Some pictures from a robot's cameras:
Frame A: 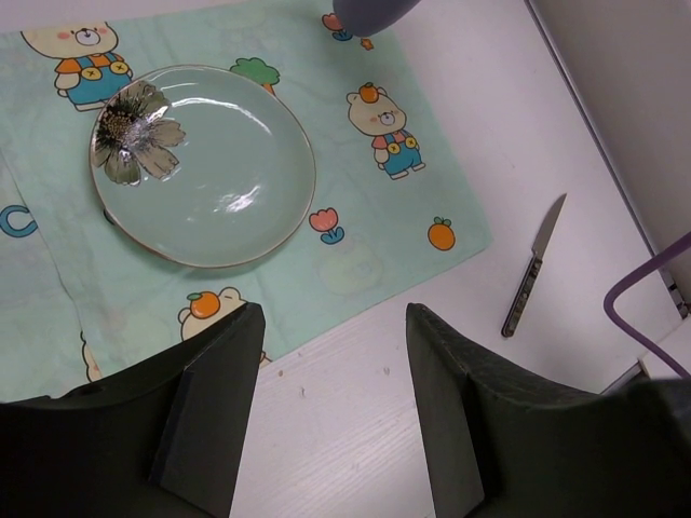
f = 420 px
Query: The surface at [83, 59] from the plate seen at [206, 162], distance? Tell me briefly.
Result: Estimated: 5.6 inches.
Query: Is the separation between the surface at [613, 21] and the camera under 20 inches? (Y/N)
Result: N.
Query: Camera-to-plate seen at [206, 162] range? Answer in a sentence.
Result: The plate seen at [206, 162] sits about 15.7 inches away.
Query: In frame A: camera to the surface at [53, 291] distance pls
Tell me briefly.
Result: 13.1 inches.
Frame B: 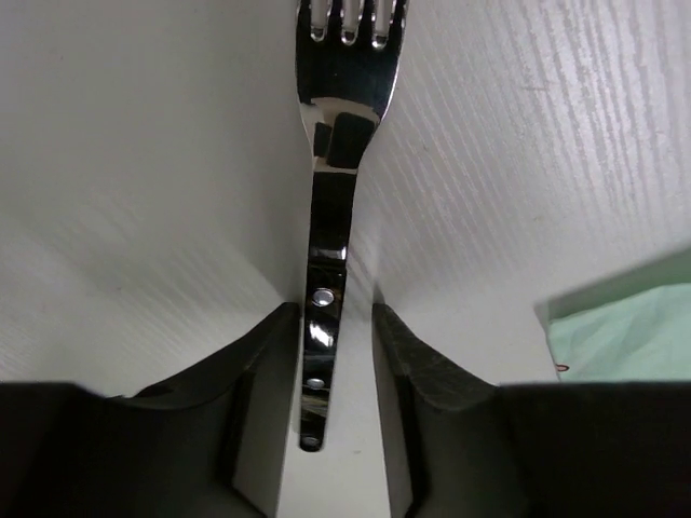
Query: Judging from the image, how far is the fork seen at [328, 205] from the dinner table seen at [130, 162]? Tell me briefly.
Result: About 2.2 inches.
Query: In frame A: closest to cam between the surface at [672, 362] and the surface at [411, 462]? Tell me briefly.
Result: Looks like the surface at [411, 462].
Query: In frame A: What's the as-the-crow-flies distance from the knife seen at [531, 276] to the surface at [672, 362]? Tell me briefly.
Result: Around 9.7 inches, point to point.
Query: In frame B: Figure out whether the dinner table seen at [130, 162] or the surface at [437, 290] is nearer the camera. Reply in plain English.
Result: The dinner table seen at [130, 162], by the look of it.
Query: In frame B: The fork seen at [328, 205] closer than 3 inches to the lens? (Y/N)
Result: N.
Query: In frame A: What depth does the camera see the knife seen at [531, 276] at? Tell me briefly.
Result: Approximately 20.4 inches.
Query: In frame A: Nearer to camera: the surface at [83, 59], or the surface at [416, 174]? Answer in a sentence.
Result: The nearer one is the surface at [83, 59].
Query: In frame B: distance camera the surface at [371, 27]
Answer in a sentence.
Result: The camera is 3.6 inches from the surface at [371, 27].
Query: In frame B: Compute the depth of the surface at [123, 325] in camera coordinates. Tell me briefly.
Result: Around 6.3 inches.
